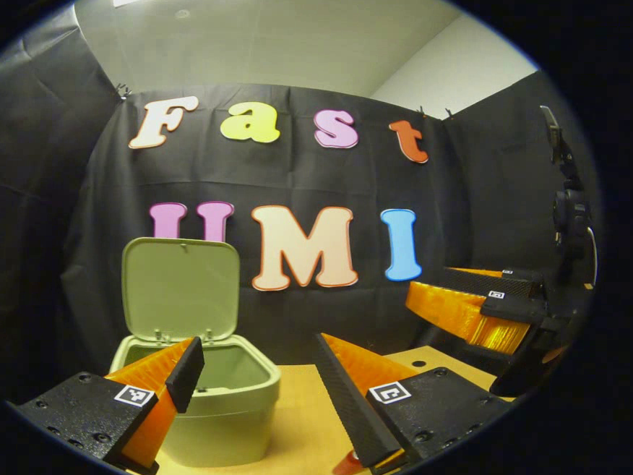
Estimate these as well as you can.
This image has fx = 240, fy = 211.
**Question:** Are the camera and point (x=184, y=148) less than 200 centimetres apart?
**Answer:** Yes

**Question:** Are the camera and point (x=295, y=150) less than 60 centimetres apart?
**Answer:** No

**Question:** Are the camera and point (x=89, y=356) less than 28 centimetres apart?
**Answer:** No

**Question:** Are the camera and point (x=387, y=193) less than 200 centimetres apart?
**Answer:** Yes

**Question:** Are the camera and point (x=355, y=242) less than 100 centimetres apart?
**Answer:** Yes

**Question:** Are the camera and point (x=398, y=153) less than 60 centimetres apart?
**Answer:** No

